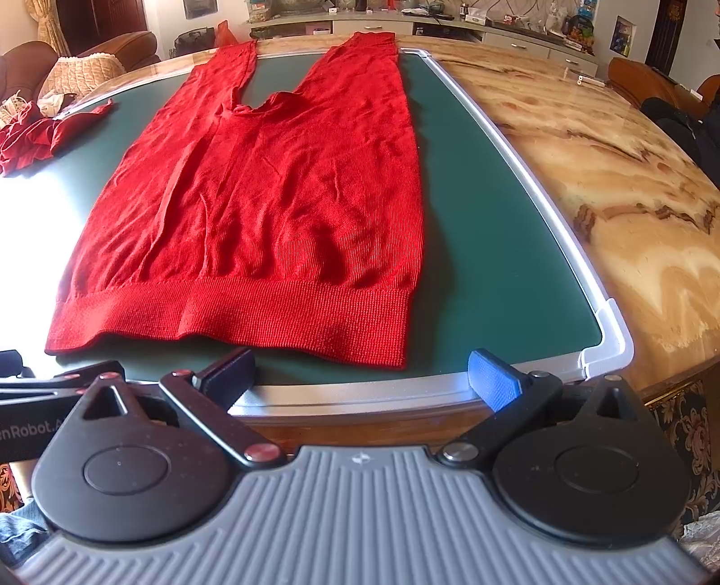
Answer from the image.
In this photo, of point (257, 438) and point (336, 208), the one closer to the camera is point (257, 438).
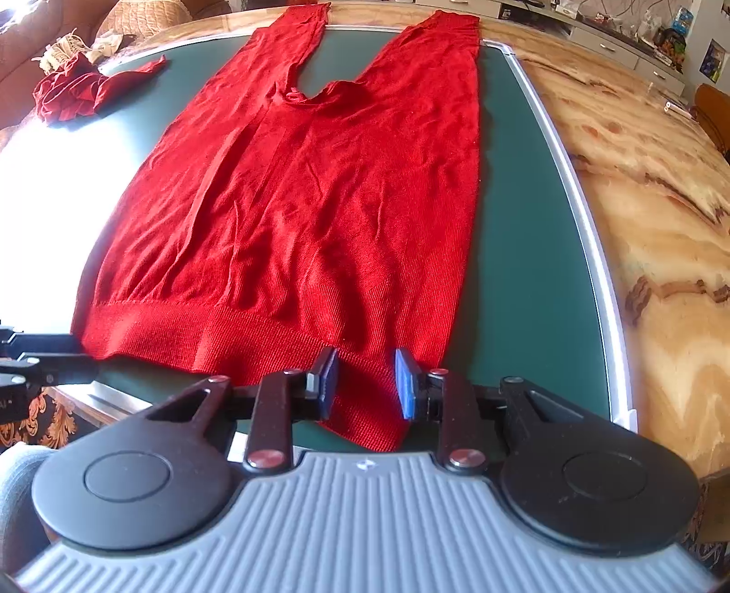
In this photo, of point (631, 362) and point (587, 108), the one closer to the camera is point (631, 362).
